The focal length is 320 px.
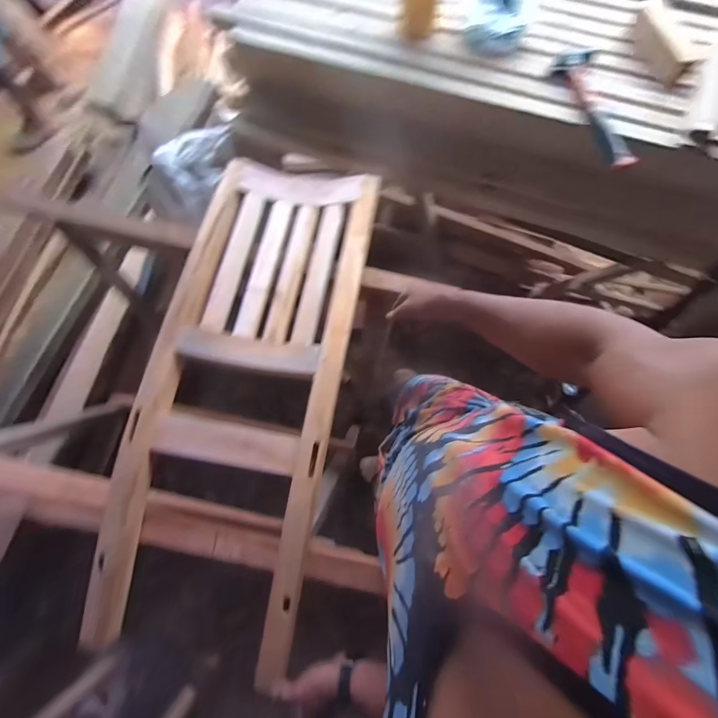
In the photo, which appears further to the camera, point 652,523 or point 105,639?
point 105,639

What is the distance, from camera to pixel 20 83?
1731 mm

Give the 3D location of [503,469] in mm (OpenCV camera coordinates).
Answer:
(101, 77, 219)

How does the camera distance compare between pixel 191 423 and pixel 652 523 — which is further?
pixel 191 423

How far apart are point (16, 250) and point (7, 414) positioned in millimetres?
952

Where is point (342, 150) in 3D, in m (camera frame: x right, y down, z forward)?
(-0.048, -0.600, 0.908)

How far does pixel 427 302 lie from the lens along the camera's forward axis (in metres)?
0.534

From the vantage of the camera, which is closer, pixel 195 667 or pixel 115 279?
pixel 115 279

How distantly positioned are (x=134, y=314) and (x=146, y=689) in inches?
61.08

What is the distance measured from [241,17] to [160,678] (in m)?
2.339

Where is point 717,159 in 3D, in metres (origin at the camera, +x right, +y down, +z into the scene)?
(0.728, -0.404, 0.640)

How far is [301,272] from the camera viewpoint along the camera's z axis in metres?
0.727

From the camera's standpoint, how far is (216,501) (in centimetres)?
131.7

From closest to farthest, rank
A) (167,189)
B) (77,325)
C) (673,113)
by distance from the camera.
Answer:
(673,113) < (167,189) < (77,325)

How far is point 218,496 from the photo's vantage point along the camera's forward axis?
1317mm

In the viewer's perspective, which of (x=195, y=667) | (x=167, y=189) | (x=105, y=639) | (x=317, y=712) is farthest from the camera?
(x=195, y=667)

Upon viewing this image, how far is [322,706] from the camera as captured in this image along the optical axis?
1.486ft

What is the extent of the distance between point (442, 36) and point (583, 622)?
1.056 metres

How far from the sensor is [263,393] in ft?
4.788

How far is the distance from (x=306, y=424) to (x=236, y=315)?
0.974ft

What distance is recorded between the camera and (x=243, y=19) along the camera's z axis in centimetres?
76.8

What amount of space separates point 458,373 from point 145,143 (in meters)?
2.097

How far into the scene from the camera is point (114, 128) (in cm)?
185.1
